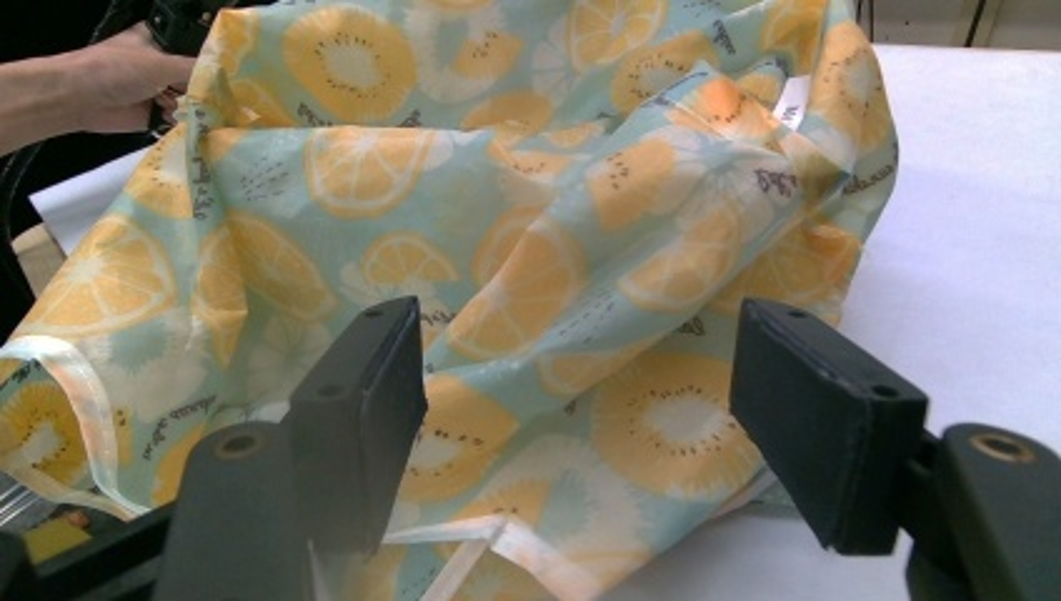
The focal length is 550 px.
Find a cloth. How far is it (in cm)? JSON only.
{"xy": [526, 226], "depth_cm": 14.9}
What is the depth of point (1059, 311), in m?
0.201
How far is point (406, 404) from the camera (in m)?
0.091
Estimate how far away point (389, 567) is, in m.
0.146
